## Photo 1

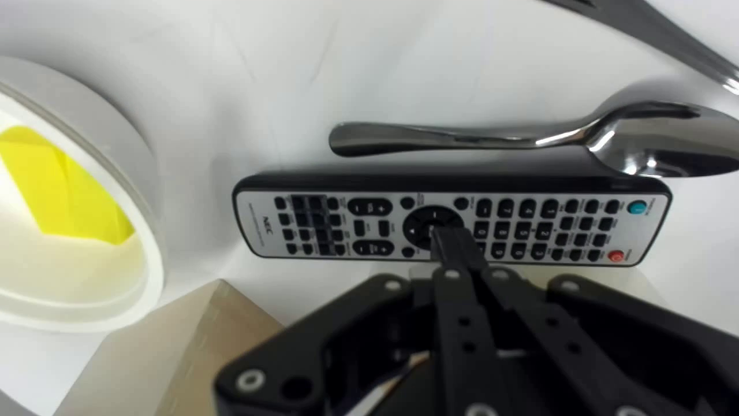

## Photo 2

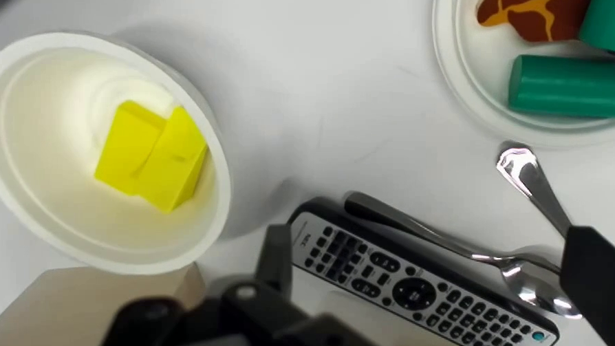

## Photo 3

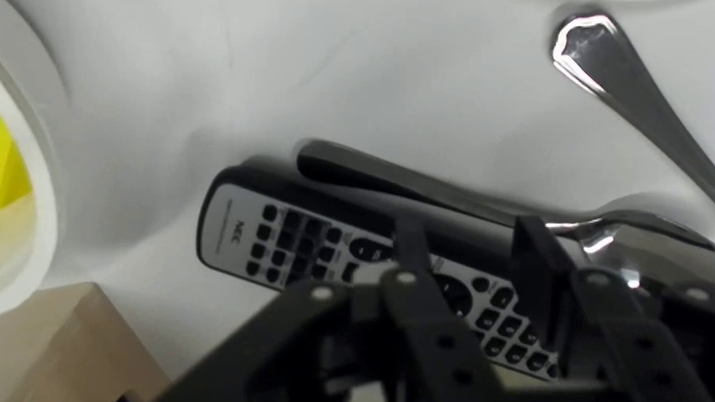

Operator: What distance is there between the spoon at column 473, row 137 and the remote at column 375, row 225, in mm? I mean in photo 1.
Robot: 62 mm
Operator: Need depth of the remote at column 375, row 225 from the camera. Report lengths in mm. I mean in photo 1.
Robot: 206 mm
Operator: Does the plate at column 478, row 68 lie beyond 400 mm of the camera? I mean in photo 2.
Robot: nope
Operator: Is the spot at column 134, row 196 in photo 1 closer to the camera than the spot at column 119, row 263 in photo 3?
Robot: yep
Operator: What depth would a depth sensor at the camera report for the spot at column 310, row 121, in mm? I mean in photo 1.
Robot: 195 mm
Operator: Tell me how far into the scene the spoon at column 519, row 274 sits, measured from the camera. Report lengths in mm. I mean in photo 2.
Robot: 333 mm
